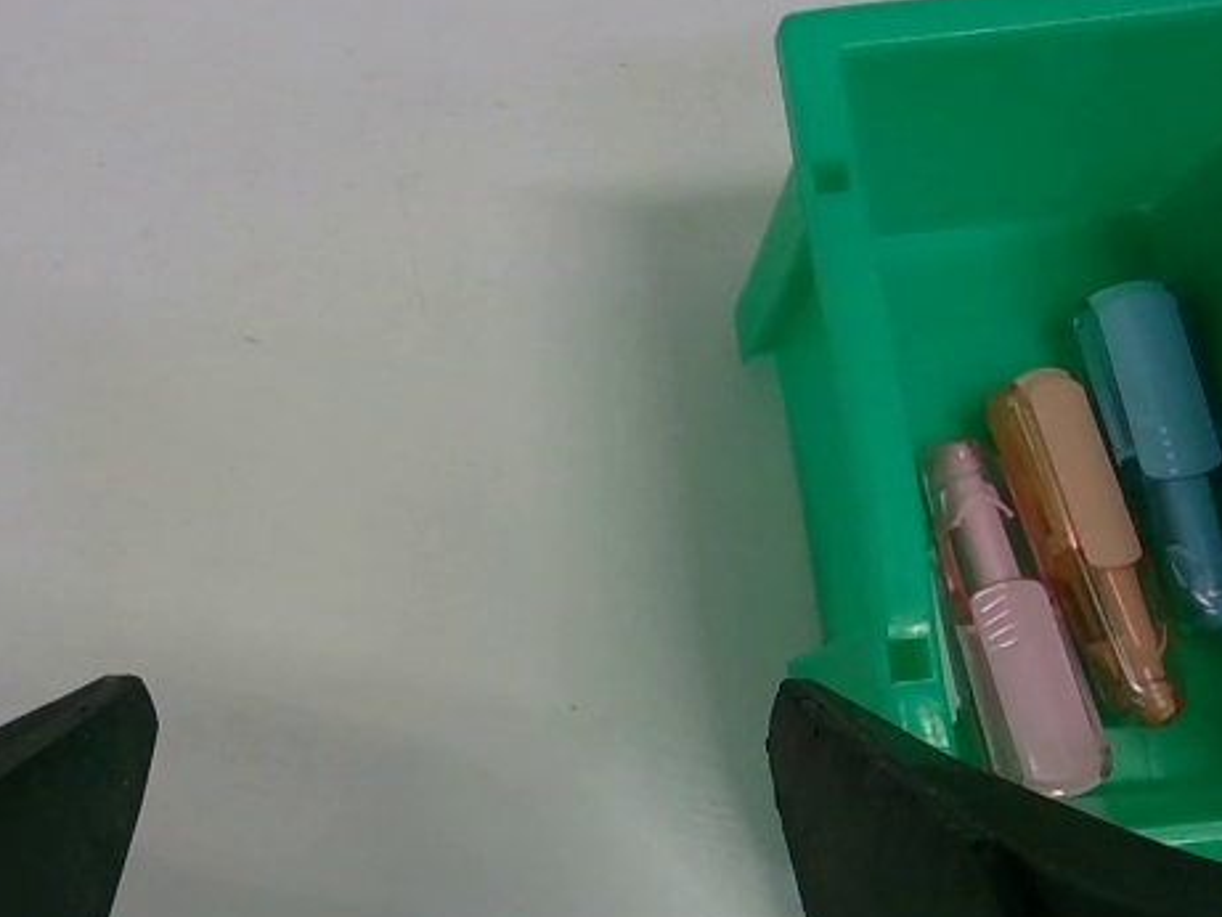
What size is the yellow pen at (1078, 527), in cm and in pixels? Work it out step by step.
Real size ≈ 8.4 cm
Edge pixels: (1023, 375), (1150, 723)
Apparent size = √((1150 − 1023)² + (723 − 375)²) = 370 px
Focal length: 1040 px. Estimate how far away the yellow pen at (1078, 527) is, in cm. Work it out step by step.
Depth = focal length × real size / apparent size = 1040 × 8.4 / 370 = 23.6 cm
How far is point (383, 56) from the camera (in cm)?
28.8
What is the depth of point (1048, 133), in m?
0.23
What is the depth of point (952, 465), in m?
0.24
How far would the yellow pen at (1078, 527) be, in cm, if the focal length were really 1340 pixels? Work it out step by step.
Depth = focal length × real size / apparent size = 1340 × 8.4 / 370 = 30.4 cm
